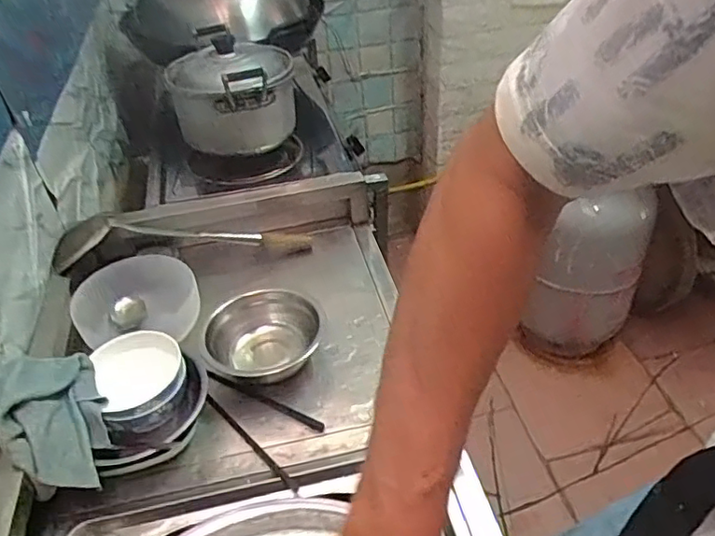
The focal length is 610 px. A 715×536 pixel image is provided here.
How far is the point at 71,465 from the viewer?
59.8 cm

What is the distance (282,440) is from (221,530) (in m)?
0.114

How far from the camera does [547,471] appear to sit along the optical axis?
1464mm

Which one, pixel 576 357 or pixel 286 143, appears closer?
pixel 286 143

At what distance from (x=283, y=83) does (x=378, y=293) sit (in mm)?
440

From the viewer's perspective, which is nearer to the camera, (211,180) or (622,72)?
(622,72)

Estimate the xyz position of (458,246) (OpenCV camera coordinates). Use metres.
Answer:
(0.058, -0.012, 0.344)

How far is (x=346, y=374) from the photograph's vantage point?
74.5 centimetres

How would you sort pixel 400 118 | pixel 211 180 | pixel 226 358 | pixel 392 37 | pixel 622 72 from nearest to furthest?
pixel 622 72 < pixel 226 358 < pixel 211 180 < pixel 392 37 < pixel 400 118

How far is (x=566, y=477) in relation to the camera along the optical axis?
4.780 ft

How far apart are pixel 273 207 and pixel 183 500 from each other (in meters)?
0.458

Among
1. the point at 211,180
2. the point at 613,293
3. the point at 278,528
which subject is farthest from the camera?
the point at 613,293

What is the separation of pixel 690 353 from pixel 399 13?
1.267 metres

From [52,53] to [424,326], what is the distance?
93.9cm

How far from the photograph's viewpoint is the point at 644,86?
269 millimetres

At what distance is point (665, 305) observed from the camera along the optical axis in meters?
1.679

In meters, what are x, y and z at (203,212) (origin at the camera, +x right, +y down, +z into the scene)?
(-0.235, -0.085, 0.927)

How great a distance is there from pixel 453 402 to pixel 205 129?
31.75 inches

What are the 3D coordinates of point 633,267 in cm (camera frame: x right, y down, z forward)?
(69.4, -0.1, 152.6)

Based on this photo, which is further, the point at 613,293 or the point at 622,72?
the point at 613,293

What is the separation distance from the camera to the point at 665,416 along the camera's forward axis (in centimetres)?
157.0

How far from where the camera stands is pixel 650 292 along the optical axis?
160.3 cm

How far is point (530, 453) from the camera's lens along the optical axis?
1486 mm
